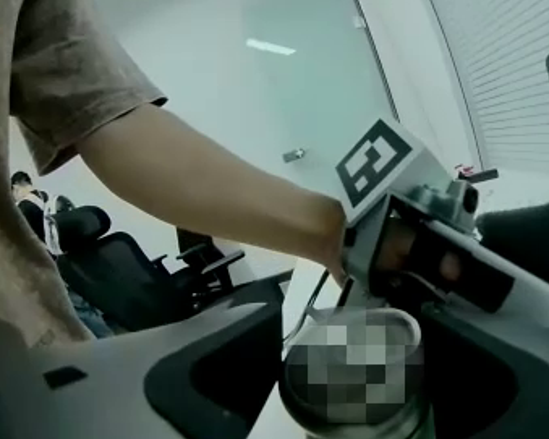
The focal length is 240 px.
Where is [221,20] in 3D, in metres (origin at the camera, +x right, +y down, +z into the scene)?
(-0.523, -1.540, 1.632)

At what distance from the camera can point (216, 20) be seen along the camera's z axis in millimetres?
1645

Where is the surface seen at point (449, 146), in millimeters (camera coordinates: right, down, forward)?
(1362, -564, 1542)

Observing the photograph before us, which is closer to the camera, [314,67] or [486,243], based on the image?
[486,243]

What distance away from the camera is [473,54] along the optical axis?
0.425 metres

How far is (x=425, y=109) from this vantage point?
153.1 cm

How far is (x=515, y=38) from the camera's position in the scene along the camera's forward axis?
0.264 metres

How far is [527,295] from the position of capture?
0.207 ft

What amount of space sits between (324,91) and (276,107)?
38.0cm

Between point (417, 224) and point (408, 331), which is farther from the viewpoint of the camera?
point (417, 224)

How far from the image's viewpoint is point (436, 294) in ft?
0.358

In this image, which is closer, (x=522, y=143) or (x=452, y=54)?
(x=522, y=143)

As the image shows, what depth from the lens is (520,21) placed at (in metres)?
0.230

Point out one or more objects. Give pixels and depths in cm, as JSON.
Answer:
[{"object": "bottle", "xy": [347, 389], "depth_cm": 8.1}]

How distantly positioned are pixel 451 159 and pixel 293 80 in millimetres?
1397

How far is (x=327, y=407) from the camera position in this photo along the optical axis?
0.266ft

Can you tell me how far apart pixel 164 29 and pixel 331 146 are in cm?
182.8

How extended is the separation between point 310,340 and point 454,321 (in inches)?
2.28
